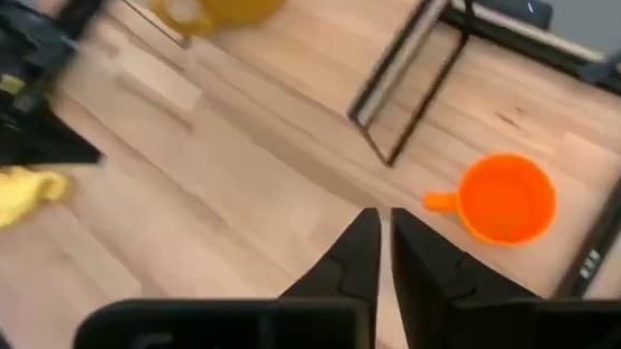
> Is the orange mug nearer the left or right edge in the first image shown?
Right.
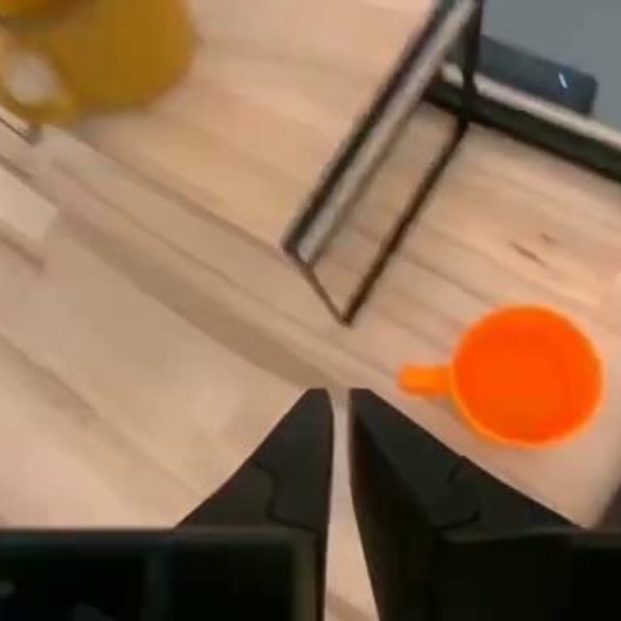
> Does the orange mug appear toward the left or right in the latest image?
Right.
